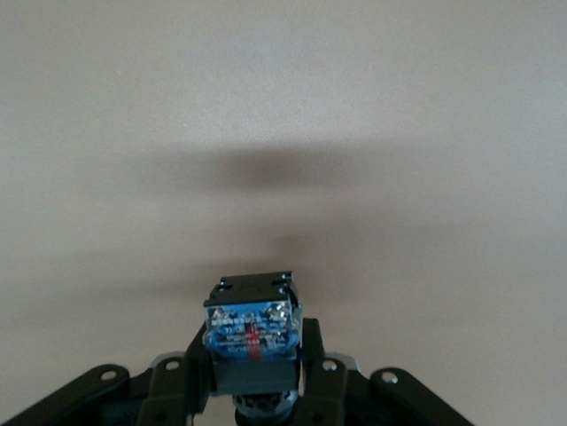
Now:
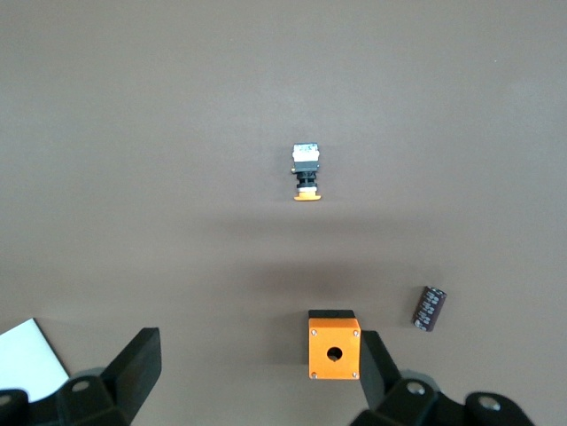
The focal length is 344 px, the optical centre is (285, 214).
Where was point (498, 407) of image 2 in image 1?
on the gripper
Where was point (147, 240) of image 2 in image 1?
out of view
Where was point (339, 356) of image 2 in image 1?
out of view
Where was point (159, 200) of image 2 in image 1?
[20, 386]
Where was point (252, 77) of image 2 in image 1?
[175, 149]
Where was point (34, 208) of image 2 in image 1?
out of view
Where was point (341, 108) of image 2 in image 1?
[359, 200]
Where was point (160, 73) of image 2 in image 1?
out of view
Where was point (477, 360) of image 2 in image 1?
out of view
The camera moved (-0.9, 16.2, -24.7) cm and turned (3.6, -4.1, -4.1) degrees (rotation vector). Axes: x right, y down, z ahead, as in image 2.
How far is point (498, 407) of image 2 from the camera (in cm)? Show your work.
In image 1: it moves with the camera, so can't triangulate
Estimated depth ≈ 9.3 cm
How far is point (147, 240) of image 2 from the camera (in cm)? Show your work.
In image 1: out of view, so can't triangulate
Estimated depth ≈ 53.6 cm
